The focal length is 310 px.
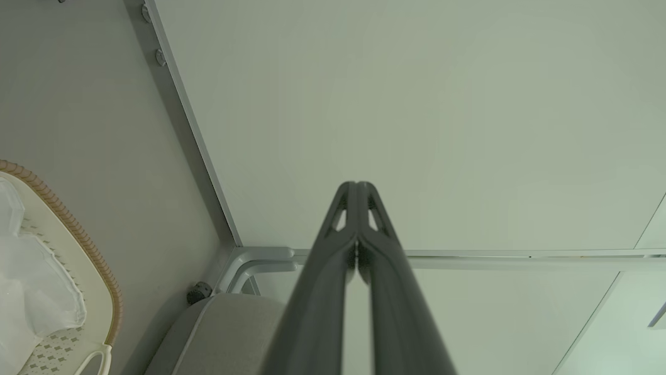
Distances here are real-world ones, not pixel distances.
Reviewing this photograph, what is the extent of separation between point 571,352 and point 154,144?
5.063 feet

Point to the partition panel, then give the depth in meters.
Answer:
(599,335), 1.014 meters

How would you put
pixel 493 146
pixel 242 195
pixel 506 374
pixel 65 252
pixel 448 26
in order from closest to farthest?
pixel 65 252
pixel 448 26
pixel 493 146
pixel 242 195
pixel 506 374

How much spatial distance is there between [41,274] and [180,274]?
41.6 cm

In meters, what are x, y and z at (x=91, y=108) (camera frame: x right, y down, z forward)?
(-0.429, -0.140, 0.545)

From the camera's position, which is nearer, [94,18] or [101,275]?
[101,275]

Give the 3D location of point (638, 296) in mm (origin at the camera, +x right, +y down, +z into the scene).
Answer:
(940, 340, 872)

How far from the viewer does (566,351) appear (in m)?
1.10

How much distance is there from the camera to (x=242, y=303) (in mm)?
723

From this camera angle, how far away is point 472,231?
32.27 inches

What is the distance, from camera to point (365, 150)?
71.1cm

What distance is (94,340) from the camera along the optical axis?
0.41m

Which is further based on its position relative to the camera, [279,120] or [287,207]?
[287,207]

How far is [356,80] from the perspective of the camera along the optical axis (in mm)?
616

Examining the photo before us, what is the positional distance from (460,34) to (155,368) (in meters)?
0.87

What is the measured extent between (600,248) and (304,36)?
941 mm

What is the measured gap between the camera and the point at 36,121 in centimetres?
45.5

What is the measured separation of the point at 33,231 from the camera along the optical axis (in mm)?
363
